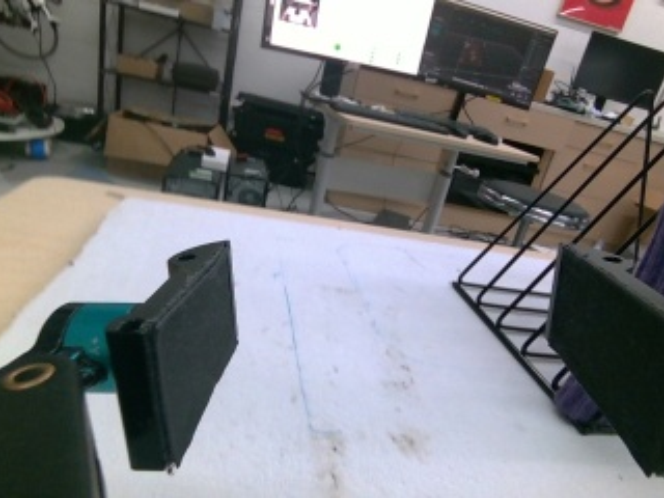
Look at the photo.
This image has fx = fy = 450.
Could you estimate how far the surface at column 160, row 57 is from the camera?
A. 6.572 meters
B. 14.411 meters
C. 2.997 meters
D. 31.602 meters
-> C. 2.997 meters
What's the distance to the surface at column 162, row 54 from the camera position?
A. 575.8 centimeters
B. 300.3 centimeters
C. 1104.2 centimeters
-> B. 300.3 centimeters
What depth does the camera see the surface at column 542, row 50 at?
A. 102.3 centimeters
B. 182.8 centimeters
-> B. 182.8 centimeters
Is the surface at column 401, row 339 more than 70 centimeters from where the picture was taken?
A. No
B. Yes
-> A. No
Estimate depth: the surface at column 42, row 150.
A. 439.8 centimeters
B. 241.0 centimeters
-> B. 241.0 centimeters
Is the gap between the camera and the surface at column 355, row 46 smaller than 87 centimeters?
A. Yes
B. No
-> B. No
